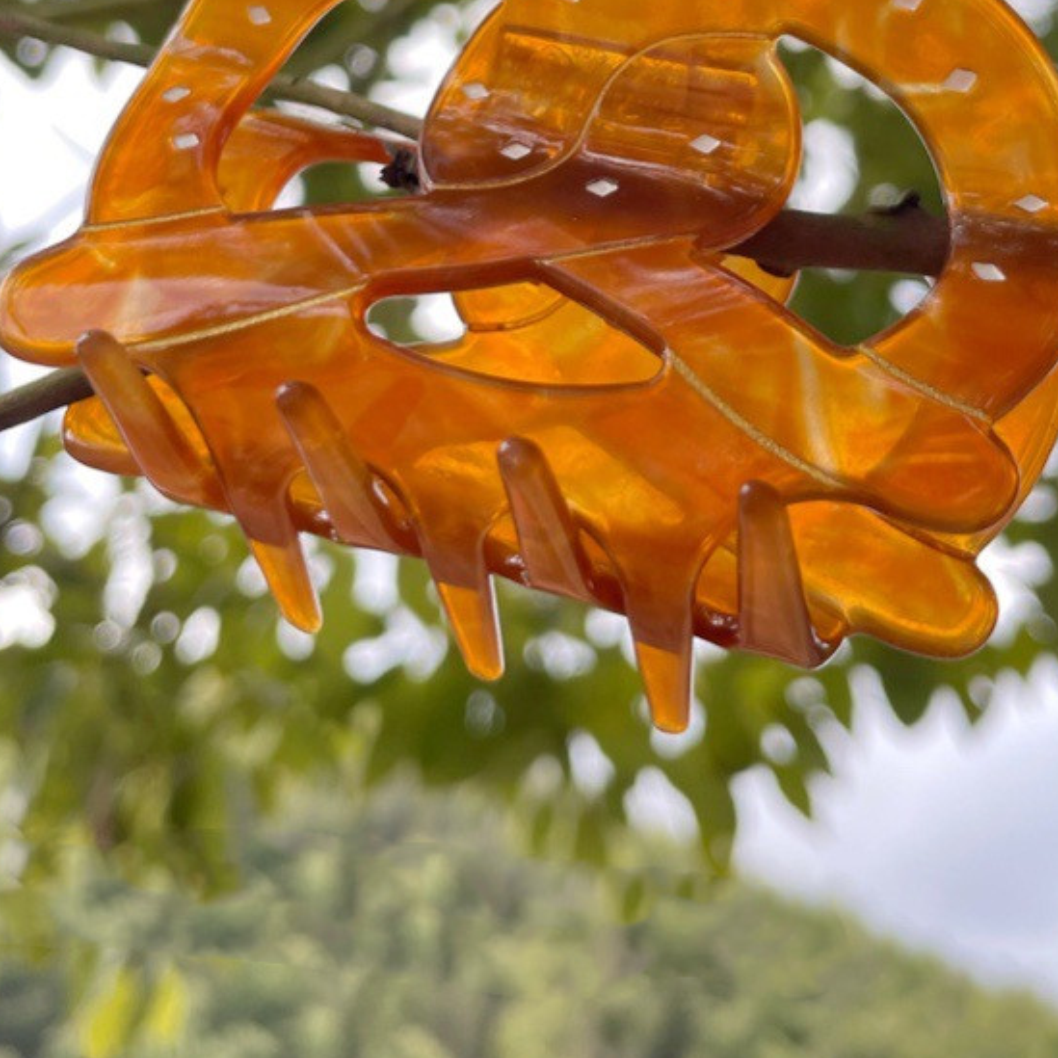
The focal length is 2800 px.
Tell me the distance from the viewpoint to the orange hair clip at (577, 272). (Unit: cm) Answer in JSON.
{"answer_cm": 28.7}

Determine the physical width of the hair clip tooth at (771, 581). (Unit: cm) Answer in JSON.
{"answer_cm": 0.6}

